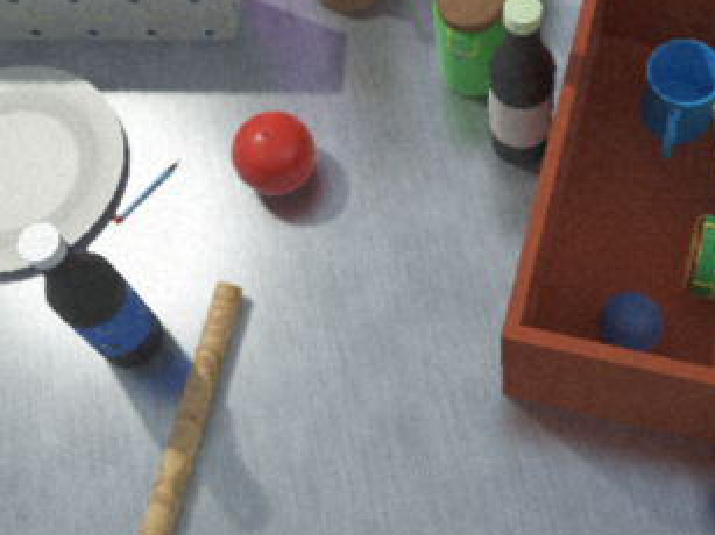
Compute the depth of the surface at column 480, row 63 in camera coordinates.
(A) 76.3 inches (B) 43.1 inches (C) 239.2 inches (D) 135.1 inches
(B)
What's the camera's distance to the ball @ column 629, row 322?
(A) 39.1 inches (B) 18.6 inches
(A)
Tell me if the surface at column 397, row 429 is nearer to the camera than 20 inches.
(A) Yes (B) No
(B)
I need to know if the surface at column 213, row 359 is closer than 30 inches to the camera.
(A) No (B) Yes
(A)
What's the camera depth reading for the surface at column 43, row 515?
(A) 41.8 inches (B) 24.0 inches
(A)
